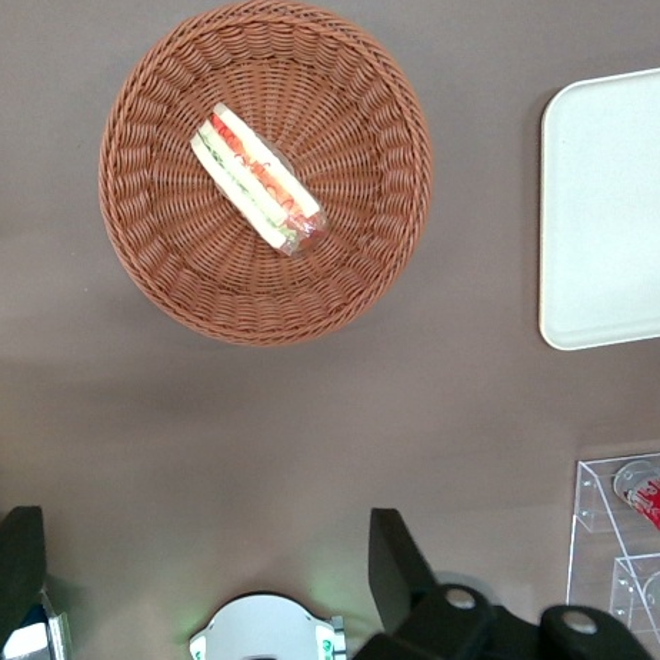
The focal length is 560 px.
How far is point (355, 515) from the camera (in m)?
0.667
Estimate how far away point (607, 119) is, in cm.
52.1
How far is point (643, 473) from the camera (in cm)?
62.4
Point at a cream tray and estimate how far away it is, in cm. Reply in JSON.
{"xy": [627, 203], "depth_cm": 54.7}
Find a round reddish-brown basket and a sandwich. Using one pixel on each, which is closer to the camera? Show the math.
Round reddish-brown basket: pixel (165, 262), depth: about 53.8 cm
Sandwich: pixel (256, 179), depth: about 43.9 cm
Compare the depths: 43.9 < 53.8
Answer: sandwich
